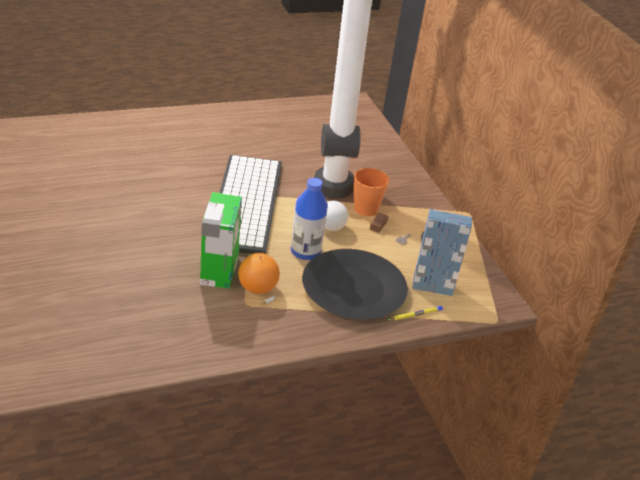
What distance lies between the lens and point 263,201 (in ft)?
6.395

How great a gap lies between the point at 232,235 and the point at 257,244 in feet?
0.603

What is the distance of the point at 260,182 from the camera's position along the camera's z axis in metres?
2.002

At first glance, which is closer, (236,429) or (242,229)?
(242,229)

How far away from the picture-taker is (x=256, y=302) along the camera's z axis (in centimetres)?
170.1

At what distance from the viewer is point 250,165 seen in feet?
6.739

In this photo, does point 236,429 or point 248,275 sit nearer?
point 248,275

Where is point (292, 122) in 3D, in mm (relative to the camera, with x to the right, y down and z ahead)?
(-74, -315, 2271)

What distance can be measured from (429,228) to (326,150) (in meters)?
0.372

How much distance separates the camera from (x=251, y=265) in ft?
5.508

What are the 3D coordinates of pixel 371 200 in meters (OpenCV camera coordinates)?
(0.118, -0.090, 1.937)

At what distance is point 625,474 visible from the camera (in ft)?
8.395

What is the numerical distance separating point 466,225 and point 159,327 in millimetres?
629

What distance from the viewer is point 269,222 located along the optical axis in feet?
6.200

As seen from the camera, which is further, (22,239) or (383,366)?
(383,366)

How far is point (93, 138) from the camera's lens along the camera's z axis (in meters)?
2.103

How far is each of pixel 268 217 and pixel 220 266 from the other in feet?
0.823
